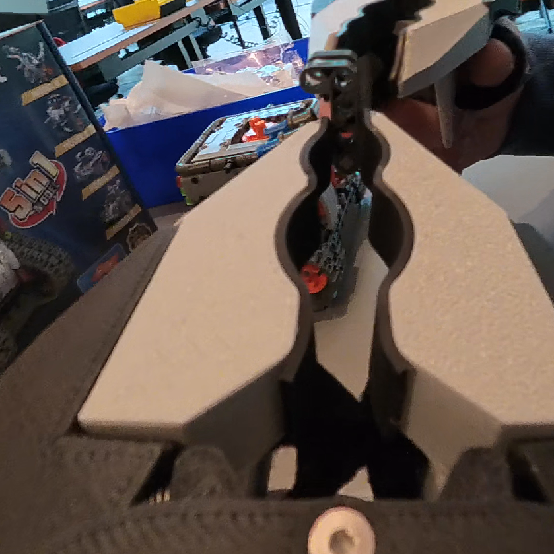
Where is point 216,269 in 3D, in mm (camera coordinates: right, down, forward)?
(-9, -2, 88)

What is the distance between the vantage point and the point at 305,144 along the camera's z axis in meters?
0.115

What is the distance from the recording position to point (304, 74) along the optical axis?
5.27 inches

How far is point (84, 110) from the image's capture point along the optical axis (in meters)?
0.471

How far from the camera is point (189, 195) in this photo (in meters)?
0.392

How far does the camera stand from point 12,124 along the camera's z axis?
16.59 inches

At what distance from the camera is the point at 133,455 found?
0.068 m

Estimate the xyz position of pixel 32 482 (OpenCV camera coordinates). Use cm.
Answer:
(-2.6, 2.1, 6.7)

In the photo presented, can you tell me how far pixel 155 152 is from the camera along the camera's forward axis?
0.575 m

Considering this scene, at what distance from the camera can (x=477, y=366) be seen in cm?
7.0

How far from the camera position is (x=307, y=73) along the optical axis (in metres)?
0.133

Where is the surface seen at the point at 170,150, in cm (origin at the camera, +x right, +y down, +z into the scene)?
(-11.1, -14.1, 57.0)
